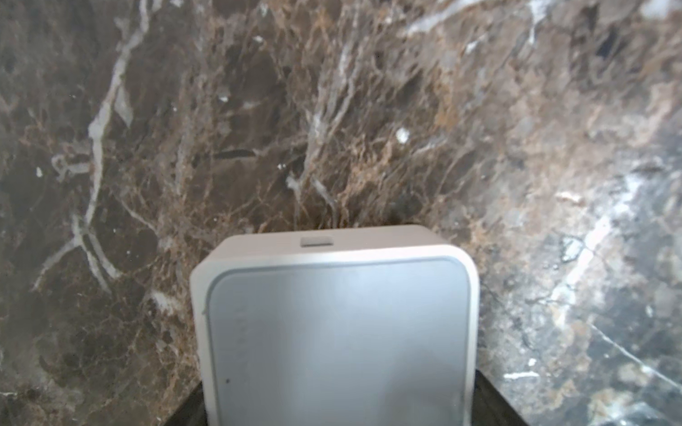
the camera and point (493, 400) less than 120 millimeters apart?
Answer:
yes
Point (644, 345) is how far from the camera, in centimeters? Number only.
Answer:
8.8
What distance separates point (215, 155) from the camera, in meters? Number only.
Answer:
0.111
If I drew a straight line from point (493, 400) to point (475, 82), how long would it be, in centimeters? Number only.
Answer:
8.0
